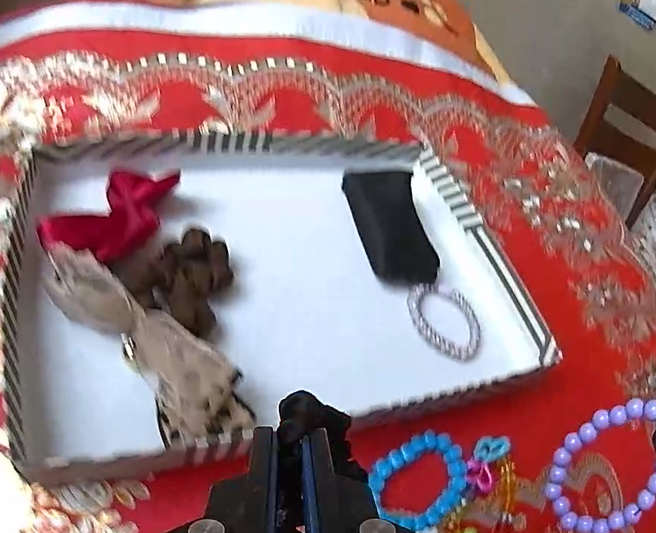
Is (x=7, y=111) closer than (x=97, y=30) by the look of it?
Yes

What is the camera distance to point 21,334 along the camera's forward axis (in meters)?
0.200

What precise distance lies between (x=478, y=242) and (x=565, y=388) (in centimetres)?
13.5

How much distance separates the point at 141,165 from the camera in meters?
0.317

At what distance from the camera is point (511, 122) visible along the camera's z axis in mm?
567

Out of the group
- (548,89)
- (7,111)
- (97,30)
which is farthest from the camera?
(548,89)

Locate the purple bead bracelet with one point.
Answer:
(608,465)

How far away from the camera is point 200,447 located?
0.180m

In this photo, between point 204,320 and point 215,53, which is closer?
point 204,320

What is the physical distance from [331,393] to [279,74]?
0.322m

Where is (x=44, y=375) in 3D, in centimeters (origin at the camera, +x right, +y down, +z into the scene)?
(-14.8, 5.3, 20.3)

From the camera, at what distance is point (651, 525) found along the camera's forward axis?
10.27 inches

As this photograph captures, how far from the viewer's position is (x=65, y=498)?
0.172 metres

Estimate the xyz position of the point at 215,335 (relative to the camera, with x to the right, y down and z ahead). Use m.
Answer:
(-0.064, 0.039, 0.256)

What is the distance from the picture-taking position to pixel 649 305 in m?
0.460

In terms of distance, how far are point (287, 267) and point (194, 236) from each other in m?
0.067

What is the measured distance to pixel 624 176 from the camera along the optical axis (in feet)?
3.321

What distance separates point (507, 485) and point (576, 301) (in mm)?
224
